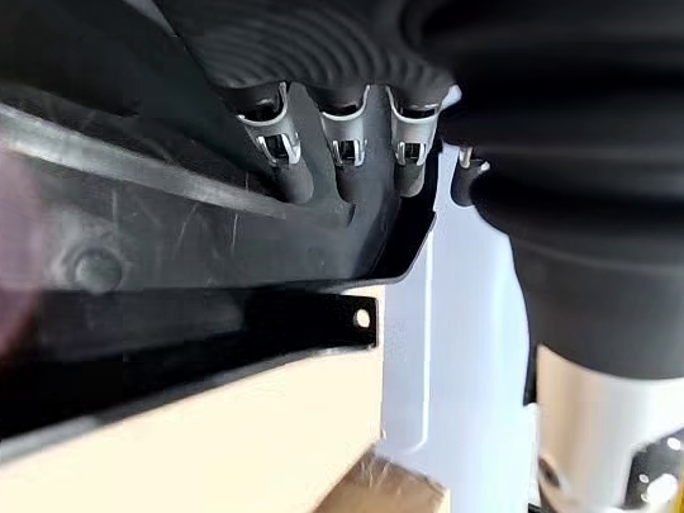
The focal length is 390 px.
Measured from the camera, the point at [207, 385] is 12.8 cm away.
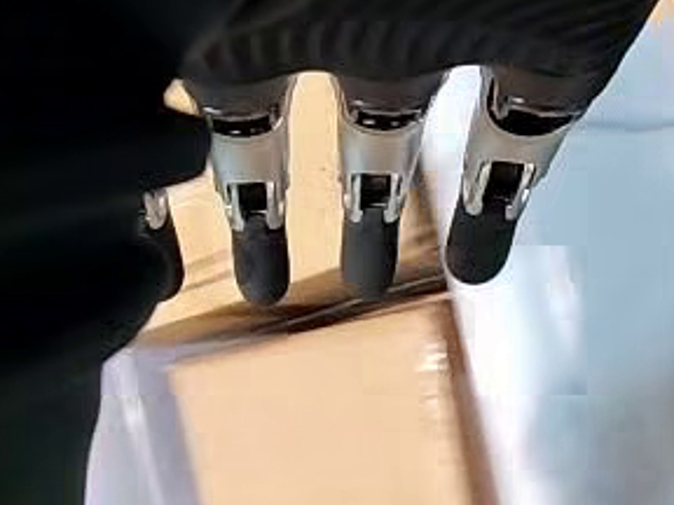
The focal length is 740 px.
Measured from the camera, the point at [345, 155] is 15.3 cm away.
